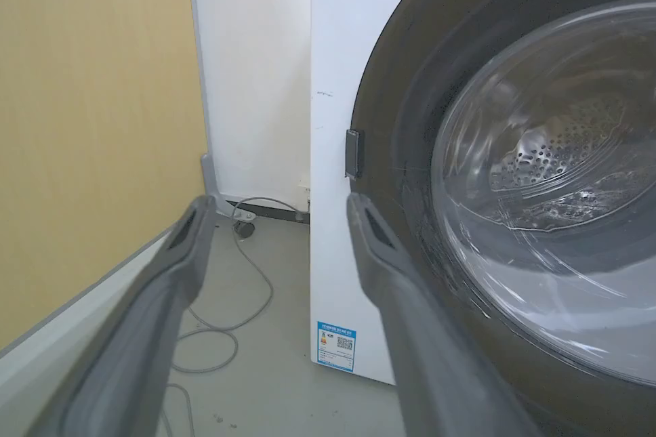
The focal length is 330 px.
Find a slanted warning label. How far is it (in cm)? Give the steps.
Location: (337, 339)
Endpoints: (317, 344), (355, 349)
Apparent size = √((355 − 317)² + (349 − 344)²) = 38 px
Real size ≈ 6.9 cm
Distance = focal length × real size / apparent size = 330 × 6.9 / 38 = 59.9 cm
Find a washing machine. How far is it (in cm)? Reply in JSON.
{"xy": [518, 65], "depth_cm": 34.3}
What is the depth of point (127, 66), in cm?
77.4
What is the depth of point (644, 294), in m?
0.379
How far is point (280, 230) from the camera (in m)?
1.130
